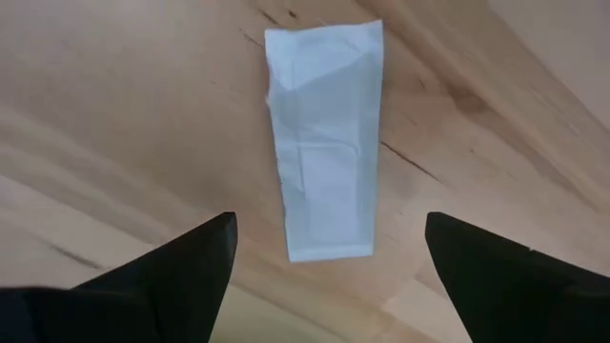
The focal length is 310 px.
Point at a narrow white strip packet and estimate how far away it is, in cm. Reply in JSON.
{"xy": [325, 60], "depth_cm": 8.7}
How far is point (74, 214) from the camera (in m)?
0.11
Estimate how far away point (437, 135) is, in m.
0.10
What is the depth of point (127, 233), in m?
0.12
